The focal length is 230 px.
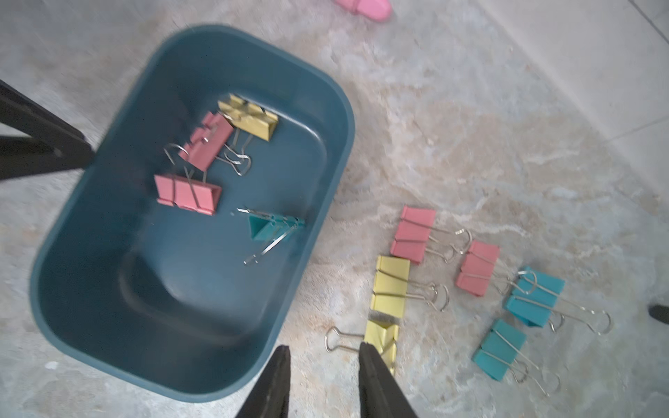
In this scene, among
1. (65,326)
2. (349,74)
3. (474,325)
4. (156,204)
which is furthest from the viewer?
(349,74)

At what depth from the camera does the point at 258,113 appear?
23.1 cm

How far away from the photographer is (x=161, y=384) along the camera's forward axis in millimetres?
155

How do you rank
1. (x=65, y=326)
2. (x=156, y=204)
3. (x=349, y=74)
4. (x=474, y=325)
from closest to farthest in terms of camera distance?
(x=65, y=326) → (x=156, y=204) → (x=474, y=325) → (x=349, y=74)

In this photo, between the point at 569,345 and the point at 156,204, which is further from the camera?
the point at 569,345

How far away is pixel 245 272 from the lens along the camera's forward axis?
224 mm

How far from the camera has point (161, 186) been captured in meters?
0.21

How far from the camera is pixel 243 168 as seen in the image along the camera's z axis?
0.24 metres

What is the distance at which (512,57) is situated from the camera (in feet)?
0.96

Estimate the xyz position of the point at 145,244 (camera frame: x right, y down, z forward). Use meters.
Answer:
(-0.165, 0.019, 0.217)

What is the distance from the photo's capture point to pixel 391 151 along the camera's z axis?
0.26m

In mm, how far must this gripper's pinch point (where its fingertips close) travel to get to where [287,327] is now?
141

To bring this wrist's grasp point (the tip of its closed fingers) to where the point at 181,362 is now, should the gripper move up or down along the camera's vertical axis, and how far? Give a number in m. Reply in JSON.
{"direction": "down", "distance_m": 0.051}

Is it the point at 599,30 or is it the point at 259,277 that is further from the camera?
the point at 599,30

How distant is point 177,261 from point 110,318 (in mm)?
60

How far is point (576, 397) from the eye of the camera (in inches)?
9.72

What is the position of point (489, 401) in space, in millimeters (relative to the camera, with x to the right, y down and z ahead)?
(168, 170, 237)

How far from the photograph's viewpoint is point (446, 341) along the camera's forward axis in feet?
0.79

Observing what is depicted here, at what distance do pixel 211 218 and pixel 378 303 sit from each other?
0.18 meters

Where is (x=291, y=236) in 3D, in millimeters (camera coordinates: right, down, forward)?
(-33, 14, 233)

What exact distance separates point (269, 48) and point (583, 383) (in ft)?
1.44

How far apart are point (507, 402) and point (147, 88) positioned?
1.383 ft

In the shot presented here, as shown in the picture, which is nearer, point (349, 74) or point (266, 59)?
point (266, 59)

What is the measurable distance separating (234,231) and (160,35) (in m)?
0.21

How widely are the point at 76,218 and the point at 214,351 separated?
139mm

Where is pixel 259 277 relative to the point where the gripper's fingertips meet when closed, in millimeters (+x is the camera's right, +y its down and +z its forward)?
(-63, -1, 130)

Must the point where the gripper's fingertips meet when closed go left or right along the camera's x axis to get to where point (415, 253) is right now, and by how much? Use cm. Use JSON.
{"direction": "right", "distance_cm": 8.7}
